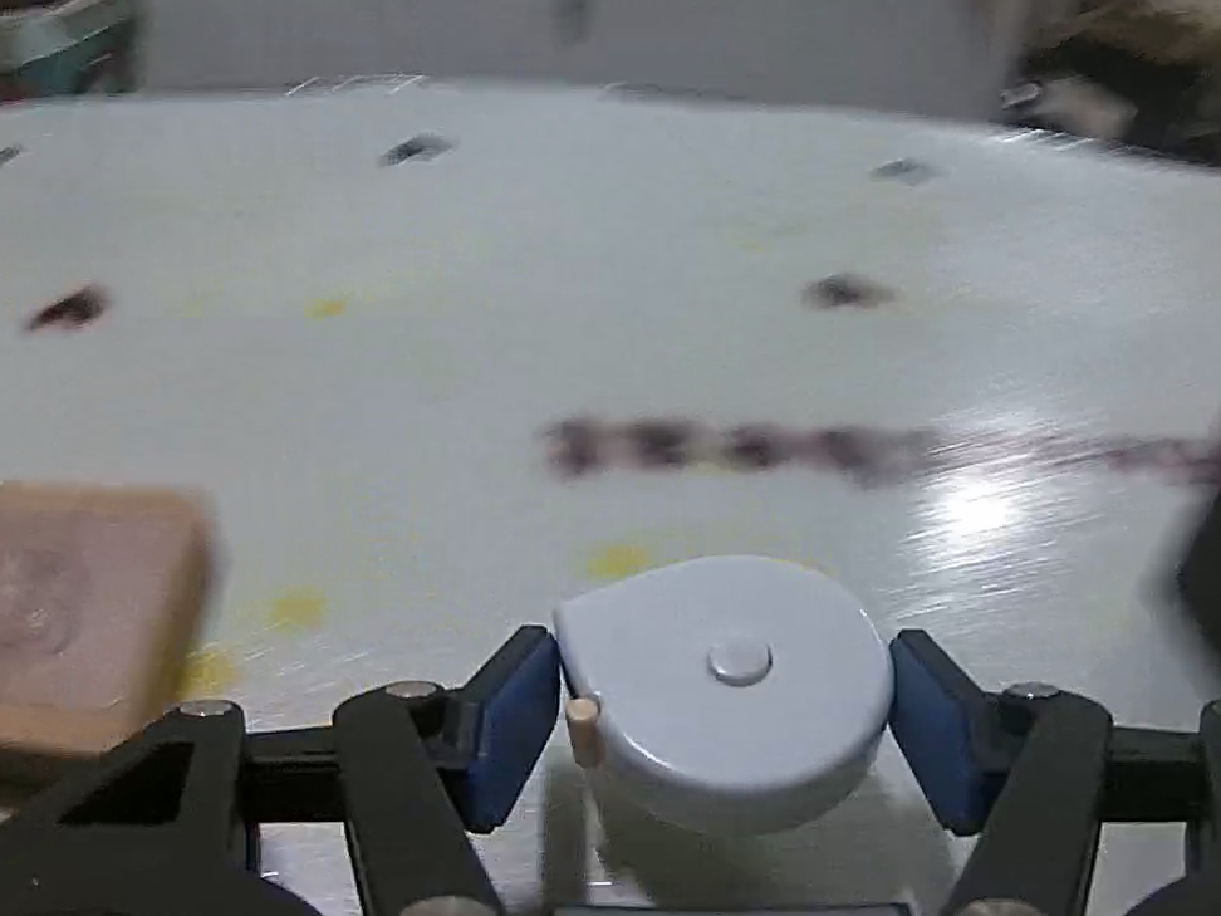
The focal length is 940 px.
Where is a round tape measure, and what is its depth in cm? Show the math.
Position in the image: (740, 696)
Edges: (597, 723), (892, 665)
Size in the image = sqrt((892 - 597)^2 + (723 - 665)^2) = 301 px
Actual size: about 4.4 cm
Depth = focal length * actual size / size in the image = 940 * 4.4 / 301 = 13.7 cm
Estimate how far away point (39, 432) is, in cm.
21.6
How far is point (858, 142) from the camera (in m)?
0.520
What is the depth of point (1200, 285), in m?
0.425
